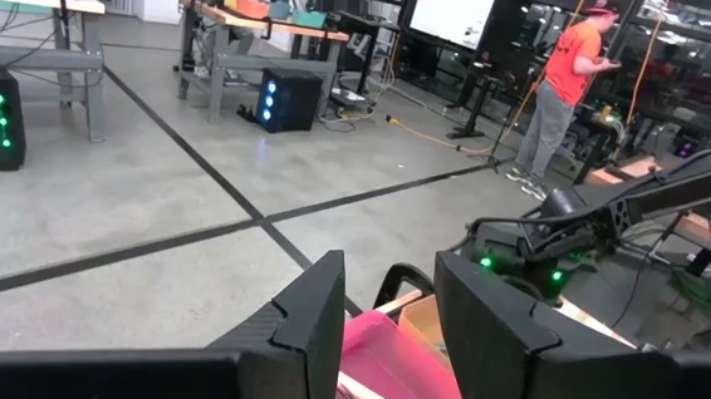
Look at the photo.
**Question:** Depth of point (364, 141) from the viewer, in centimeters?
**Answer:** 382.9

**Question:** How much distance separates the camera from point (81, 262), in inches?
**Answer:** 67.4

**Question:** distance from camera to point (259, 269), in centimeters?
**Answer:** 195.3

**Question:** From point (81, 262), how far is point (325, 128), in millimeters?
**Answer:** 2490

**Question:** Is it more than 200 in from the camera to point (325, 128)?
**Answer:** No

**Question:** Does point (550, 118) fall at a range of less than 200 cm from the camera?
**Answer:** No

